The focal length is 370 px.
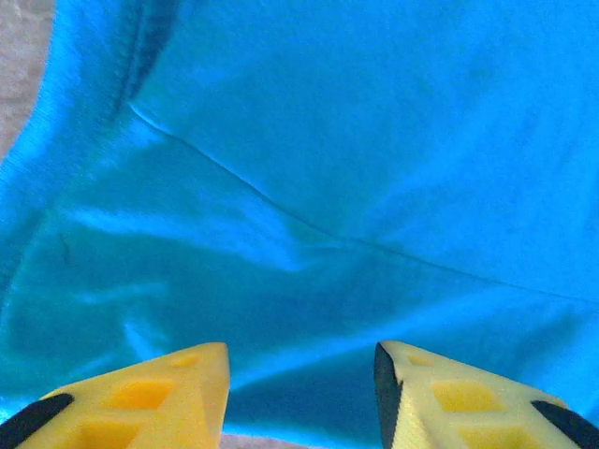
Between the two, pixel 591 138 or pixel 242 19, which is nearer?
pixel 242 19

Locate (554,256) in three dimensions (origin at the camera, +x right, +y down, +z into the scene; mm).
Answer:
(82, 10, 116)

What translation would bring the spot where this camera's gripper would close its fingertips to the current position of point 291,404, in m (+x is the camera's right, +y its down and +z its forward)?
(-0.002, 0.025, 0.027)

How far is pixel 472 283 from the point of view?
0.378 feet

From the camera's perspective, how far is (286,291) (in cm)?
10.9

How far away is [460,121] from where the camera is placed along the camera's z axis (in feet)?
0.32

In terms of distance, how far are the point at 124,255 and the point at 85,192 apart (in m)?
0.02

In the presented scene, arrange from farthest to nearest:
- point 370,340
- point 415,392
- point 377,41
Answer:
point 370,340 > point 377,41 > point 415,392

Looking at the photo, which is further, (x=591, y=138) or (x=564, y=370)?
(x=564, y=370)

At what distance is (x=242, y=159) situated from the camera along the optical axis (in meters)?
0.09

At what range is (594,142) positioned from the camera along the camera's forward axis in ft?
0.34

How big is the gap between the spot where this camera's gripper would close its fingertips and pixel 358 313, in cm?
2.8

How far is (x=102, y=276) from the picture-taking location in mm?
100

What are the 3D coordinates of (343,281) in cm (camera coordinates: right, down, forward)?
(1.5, 1.7, 11.0)

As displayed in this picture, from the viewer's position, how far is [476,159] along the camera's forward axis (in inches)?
3.98

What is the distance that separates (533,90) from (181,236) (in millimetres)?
102

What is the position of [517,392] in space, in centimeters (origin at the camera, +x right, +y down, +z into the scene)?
(3.9, 3.0, 6.4)

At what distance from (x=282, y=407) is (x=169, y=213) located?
74mm

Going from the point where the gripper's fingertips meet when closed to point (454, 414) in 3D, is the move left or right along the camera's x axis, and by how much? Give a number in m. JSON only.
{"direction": "right", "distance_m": 0.025}

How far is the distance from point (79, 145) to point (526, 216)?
0.407 ft

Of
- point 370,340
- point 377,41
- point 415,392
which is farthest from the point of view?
point 370,340

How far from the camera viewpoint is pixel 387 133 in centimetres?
9.5

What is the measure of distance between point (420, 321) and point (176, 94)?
9.6 centimetres

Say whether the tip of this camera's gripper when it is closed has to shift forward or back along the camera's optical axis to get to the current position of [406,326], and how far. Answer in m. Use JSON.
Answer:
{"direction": "forward", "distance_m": 0.023}

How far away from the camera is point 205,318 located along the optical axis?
0.355 ft

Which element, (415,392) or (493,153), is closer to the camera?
(415,392)

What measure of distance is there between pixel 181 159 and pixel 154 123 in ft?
0.03
